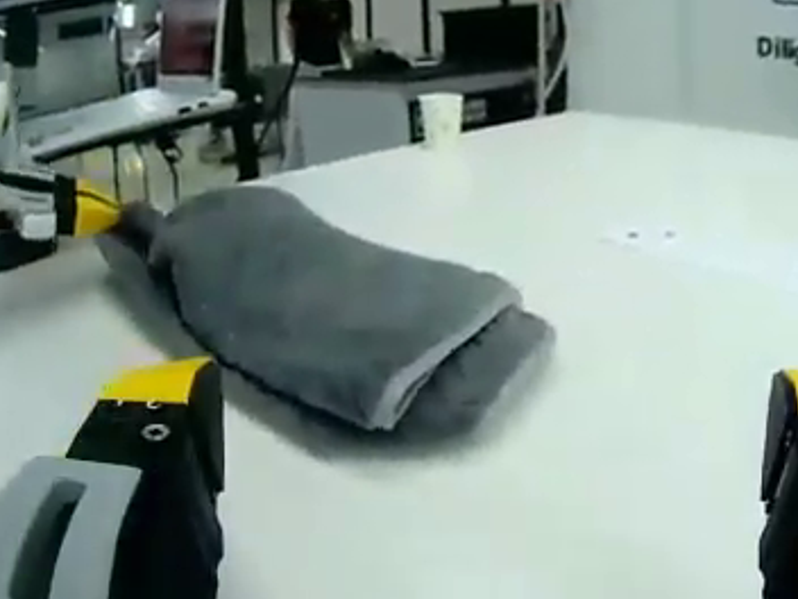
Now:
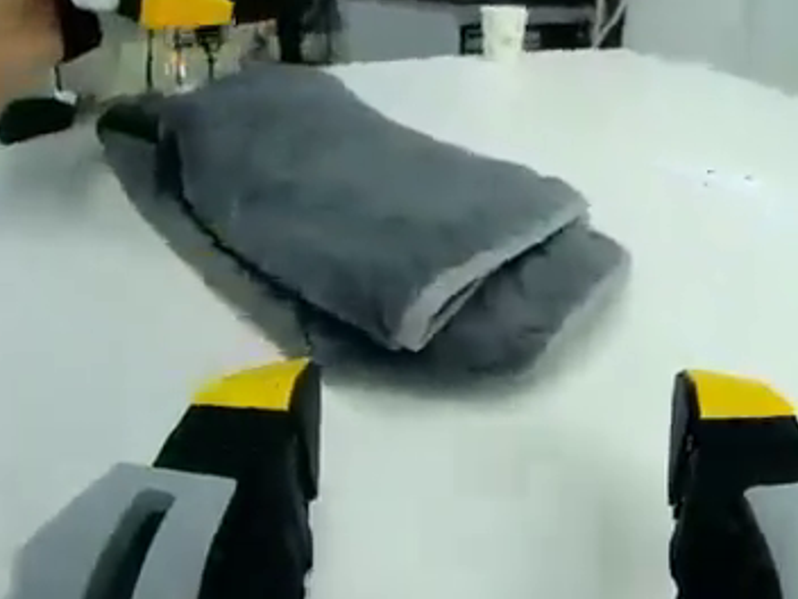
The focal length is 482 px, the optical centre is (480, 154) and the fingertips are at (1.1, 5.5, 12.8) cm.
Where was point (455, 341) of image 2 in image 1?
[415, 418]
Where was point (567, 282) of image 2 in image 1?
[499, 360]
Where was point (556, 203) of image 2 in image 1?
[488, 295]
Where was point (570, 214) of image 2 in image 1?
[500, 304]
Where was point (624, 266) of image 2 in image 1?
[549, 340]
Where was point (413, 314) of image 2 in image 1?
[384, 402]
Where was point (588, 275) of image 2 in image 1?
[516, 352]
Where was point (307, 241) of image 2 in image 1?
[294, 354]
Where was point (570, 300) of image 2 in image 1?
[502, 374]
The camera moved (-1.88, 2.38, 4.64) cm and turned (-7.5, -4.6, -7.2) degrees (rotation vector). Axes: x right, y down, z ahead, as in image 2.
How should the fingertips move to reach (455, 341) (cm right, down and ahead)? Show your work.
Match in image 1: (415, 418)
Lens distortion: too large to triangulate
Estimated depth ≈ 16.3 cm
Right of the camera ≈ -0.9 cm
Down from the camera ≈ 6.7 cm
From the fingertips = (right, down, depth) - fingertips = (-0.9, 6.7, 16.3) - (1.1, 5.5, 12.8) = (-2.0, 1.2, 3.5) cm
Between the fingers? no
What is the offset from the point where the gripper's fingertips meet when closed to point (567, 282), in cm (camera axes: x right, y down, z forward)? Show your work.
Match in image 1: (499, 360)
Lens distortion: too large to triangulate
Estimated depth ≈ 17.9 cm
Right of the camera ≈ 3.4 cm
Down from the camera ≈ 4.9 cm
From the fingertips = (right, down, depth) - fingertips = (3.4, 4.9, 17.9) - (1.1, 5.5, 12.8) = (2.3, -0.6, 5.1) cm
Between the fingers? no
